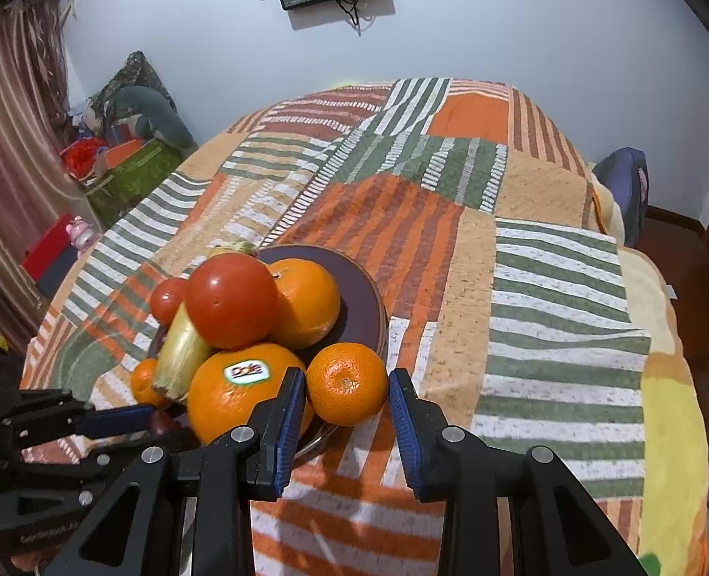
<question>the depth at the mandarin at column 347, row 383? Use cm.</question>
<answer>10.8</answer>
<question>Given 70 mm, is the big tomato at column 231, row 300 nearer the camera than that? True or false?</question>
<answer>False</answer>
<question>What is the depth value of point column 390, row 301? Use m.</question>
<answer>0.205</answer>
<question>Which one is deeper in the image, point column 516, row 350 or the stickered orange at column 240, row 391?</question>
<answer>point column 516, row 350</answer>
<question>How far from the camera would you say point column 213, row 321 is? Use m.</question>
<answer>0.131</answer>
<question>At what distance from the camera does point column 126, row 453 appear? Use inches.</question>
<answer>3.9</answer>
